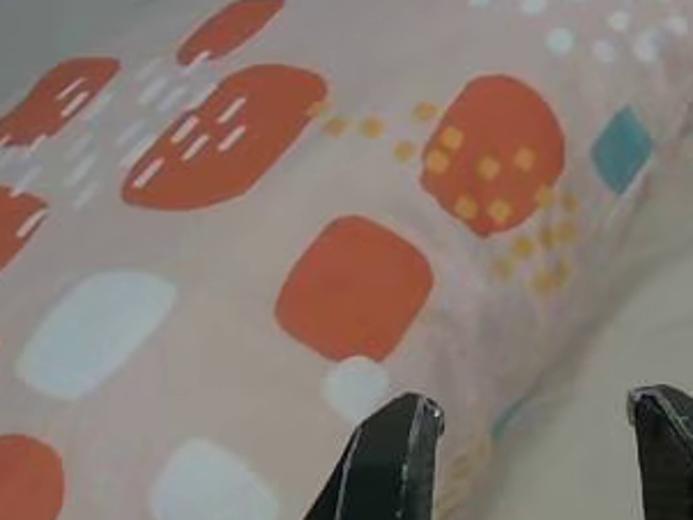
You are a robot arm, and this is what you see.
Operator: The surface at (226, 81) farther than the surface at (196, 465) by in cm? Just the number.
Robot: 12
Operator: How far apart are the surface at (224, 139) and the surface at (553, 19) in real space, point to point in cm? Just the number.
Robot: 16
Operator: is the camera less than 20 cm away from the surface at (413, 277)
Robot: Nope
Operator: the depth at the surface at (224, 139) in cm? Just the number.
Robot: 41
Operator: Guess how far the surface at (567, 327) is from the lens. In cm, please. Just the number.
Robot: 42
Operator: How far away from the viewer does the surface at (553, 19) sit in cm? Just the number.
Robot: 43
